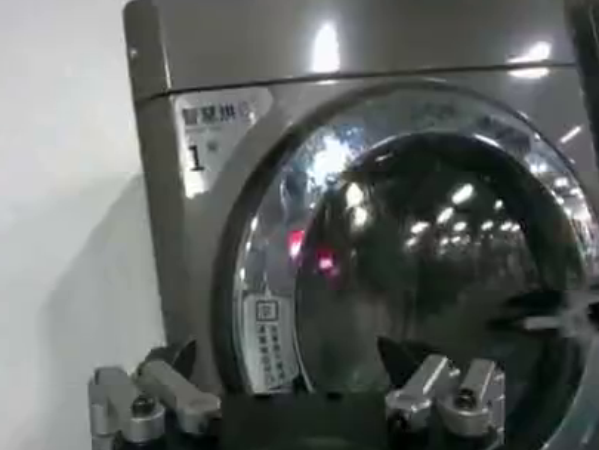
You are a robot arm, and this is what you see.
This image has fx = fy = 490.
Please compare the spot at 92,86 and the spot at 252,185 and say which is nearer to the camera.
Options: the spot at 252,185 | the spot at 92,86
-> the spot at 252,185
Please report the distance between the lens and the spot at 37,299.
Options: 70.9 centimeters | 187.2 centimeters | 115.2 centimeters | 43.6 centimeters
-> 115.2 centimeters
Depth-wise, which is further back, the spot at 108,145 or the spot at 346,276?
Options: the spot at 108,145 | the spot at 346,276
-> the spot at 108,145
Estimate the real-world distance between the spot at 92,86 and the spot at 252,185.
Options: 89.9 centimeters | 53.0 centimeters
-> 89.9 centimeters
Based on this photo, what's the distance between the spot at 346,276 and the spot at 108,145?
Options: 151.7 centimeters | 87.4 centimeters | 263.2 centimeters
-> 87.4 centimeters
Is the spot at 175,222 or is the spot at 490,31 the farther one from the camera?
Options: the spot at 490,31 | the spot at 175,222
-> the spot at 490,31
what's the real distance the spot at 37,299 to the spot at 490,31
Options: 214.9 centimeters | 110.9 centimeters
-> 110.9 centimeters
